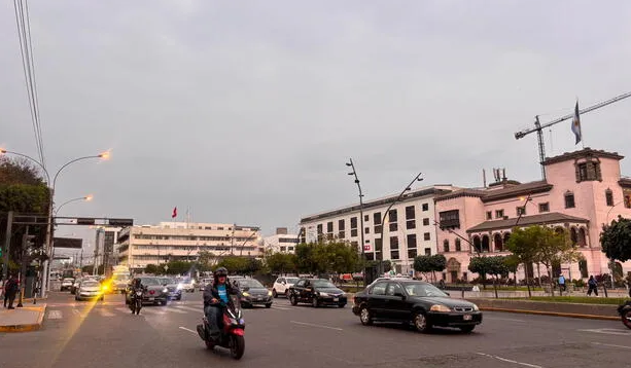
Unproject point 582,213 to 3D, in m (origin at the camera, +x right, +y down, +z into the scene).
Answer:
(31.04, 3.42, 61.00)

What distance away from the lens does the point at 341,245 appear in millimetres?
54276

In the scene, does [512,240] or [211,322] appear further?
[512,240]

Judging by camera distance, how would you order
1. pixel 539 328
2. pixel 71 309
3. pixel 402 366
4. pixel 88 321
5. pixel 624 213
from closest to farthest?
pixel 402 366 → pixel 539 328 → pixel 88 321 → pixel 71 309 → pixel 624 213

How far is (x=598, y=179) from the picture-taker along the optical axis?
60.7m

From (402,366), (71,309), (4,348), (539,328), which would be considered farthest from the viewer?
(71,309)

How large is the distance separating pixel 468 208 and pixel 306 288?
50.3 metres

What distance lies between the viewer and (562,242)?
29939 mm

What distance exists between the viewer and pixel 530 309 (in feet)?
75.7

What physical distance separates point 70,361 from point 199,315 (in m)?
11.6

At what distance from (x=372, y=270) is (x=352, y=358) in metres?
38.3

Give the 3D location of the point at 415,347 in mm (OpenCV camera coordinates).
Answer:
(2137, 3516, 11183)

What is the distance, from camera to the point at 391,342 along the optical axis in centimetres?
1210

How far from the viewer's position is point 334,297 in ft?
89.6

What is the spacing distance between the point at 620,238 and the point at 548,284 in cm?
2894

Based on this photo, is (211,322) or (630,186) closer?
(211,322)

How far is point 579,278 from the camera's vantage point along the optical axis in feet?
190

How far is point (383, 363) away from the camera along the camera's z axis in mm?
9230

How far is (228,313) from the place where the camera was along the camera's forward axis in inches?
389

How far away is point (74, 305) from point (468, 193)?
5640cm

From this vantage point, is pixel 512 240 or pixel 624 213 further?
pixel 624 213

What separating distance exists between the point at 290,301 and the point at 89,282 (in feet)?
56.5

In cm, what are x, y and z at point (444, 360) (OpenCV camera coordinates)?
(234, 321, 951)
